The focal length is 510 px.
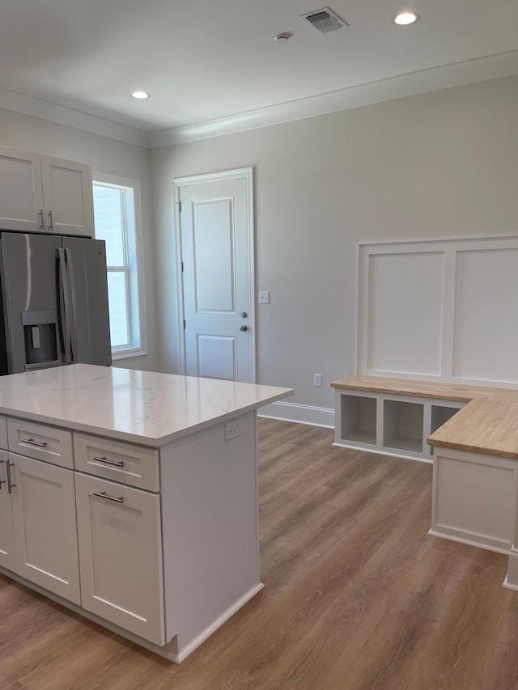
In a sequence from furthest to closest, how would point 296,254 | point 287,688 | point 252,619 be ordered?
point 296,254, point 252,619, point 287,688

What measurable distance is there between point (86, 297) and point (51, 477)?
7.12 ft

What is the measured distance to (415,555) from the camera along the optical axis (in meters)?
2.48

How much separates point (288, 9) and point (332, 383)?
255 cm

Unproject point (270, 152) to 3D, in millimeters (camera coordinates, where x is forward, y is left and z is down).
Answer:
(4641, -107, -1757)

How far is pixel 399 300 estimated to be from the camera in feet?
13.5

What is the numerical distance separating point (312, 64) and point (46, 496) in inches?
128

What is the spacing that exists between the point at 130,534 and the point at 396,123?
3624mm

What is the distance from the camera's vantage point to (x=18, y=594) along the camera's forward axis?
2207 millimetres

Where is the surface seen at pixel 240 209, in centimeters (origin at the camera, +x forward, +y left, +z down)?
(487, 17, -130)

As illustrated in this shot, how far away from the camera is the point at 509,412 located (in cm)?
304

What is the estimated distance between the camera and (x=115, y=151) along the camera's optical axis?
4961 mm

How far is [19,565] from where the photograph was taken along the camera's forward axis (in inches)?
85.1

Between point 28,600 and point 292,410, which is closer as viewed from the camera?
point 28,600

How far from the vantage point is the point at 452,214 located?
12.6ft

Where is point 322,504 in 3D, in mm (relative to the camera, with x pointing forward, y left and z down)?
(3061, -382, 959)

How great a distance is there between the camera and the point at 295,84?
397 centimetres

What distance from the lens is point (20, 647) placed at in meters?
1.88

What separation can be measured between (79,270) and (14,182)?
2.40 ft

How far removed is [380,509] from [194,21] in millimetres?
3035

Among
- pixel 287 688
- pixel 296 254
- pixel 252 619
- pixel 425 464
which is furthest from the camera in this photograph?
pixel 296 254

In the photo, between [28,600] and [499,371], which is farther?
[499,371]

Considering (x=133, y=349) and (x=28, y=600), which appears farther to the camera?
(x=133, y=349)
